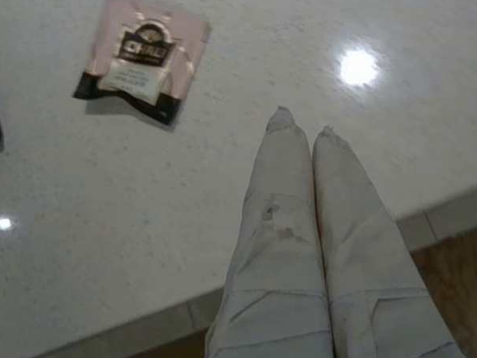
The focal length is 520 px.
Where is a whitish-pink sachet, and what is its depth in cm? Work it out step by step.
Position in the image: (145, 57)
Endpoints: (128, 102), (161, 5)
Size in pixels = √((161 − 128)² + (102 − 5)²) = 102 px
Real size ≈ 8.5 cm
Depth = focal length × real size ÷ size in pixels = 520 × 8.5 ÷ 102 = 43.3 cm
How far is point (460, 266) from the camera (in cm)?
114.2
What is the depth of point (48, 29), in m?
0.444
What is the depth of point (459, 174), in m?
0.348
